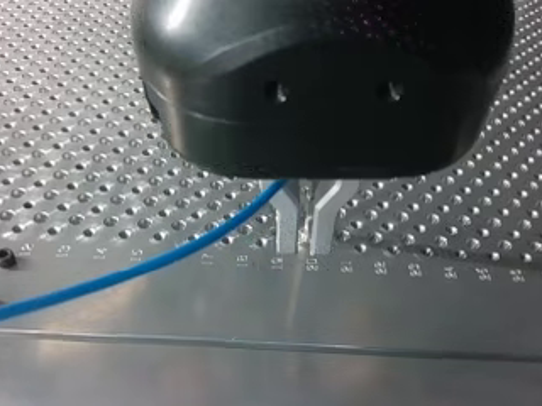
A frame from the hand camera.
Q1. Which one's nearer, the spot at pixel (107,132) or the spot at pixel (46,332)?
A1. The spot at pixel (46,332)

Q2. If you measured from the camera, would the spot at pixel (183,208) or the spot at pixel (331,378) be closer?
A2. The spot at pixel (331,378)

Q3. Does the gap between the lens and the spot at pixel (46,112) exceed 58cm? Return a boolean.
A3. False

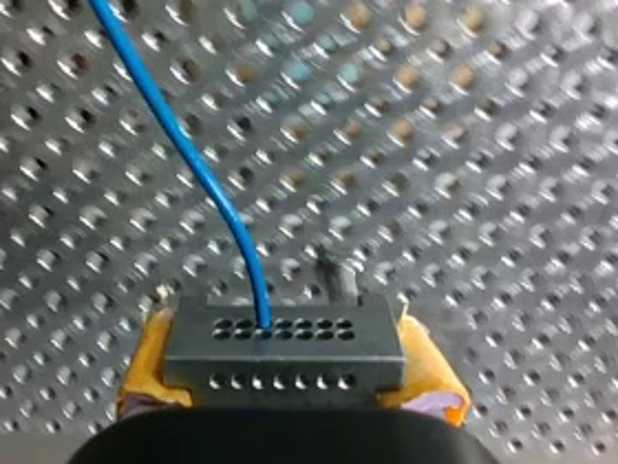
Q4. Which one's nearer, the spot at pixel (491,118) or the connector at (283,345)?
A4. The connector at (283,345)

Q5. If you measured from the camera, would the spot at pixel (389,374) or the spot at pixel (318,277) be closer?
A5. The spot at pixel (389,374)

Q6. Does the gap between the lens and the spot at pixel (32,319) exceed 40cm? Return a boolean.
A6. False

